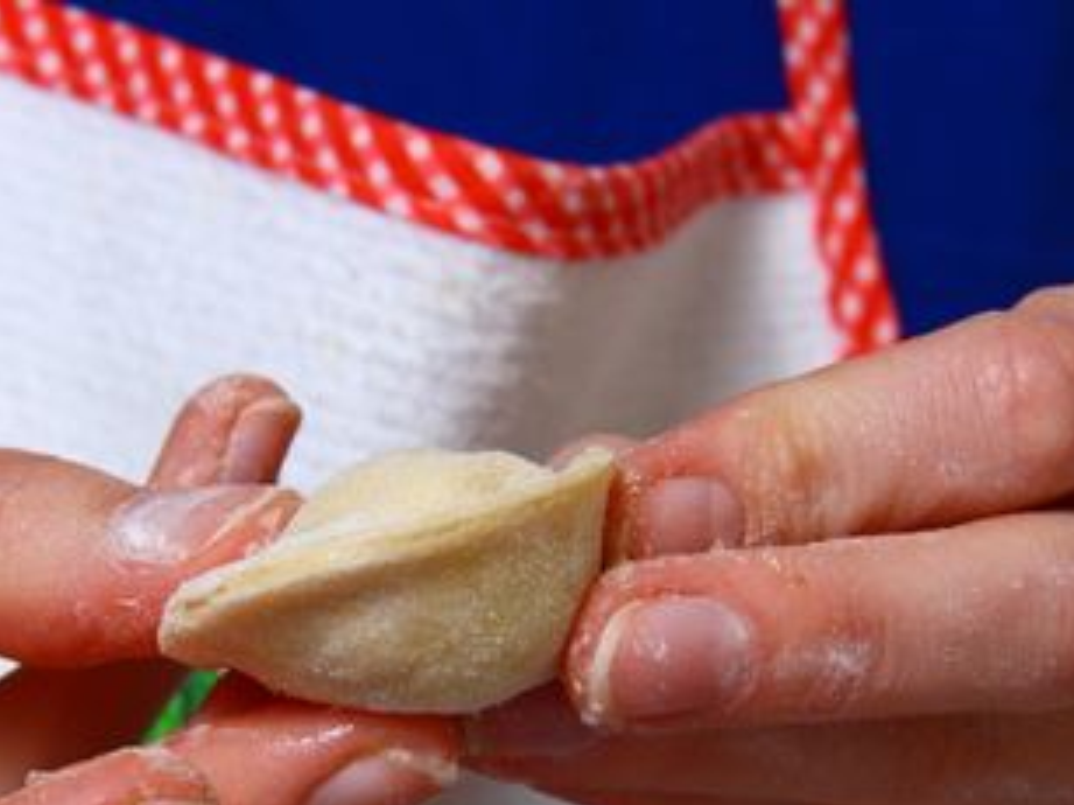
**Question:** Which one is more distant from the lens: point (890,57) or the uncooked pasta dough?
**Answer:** point (890,57)

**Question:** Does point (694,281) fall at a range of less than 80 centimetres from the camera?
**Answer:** Yes

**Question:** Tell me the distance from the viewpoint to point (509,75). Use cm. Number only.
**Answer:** 43.7

